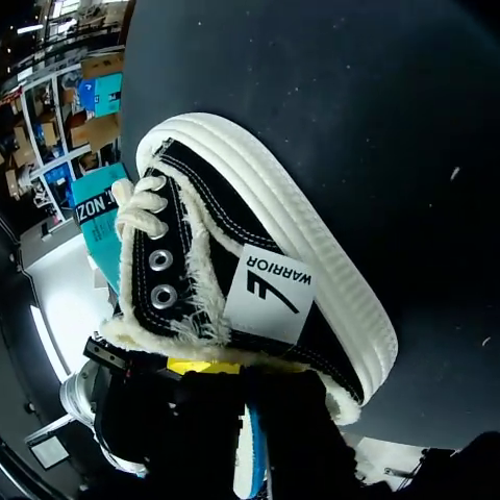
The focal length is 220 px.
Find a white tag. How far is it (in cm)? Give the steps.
Position in the image: (271, 294)
Endpoints: (231, 283), (310, 308)
Span in pixels = sqrt((310 - 231)^2 + (308 - 283)^2) = 83 px
Physical span: about 3.6 cm
Depth = focal length * physical span / span in pixels = 220 * 3.6 / 83 = 9.5 cm
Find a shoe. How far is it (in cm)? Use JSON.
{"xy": [214, 197], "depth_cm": 10.8}
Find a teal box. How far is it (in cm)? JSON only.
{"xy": [93, 197], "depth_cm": 37.9}
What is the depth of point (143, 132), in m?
0.26
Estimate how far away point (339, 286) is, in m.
0.09
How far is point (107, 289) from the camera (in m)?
2.94
